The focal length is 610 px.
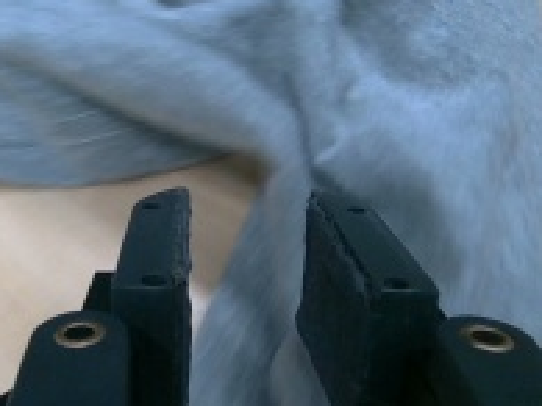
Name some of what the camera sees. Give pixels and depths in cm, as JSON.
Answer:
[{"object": "cloth", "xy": [251, 307], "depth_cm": 11.9}]

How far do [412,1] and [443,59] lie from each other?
0.021m

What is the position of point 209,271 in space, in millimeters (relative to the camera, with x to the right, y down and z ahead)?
(-15, 16, 140)

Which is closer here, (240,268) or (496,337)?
(496,337)

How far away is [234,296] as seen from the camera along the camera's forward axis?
122mm

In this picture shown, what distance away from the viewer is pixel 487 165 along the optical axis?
0.409 feet

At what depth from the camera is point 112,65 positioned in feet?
0.440

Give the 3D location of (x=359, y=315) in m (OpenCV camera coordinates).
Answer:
(0.011, 0.014, 0.076)

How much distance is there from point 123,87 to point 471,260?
80 mm

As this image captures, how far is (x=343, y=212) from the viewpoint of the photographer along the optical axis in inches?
3.72

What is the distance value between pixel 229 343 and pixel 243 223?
34mm

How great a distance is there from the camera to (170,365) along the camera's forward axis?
0.242ft

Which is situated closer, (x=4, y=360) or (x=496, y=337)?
(x=496, y=337)

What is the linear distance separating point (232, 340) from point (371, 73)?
71 mm

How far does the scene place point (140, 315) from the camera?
0.072m

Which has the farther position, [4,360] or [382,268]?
[4,360]

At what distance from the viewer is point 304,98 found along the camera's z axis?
0.134 metres

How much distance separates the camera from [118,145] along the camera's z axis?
0.487 ft
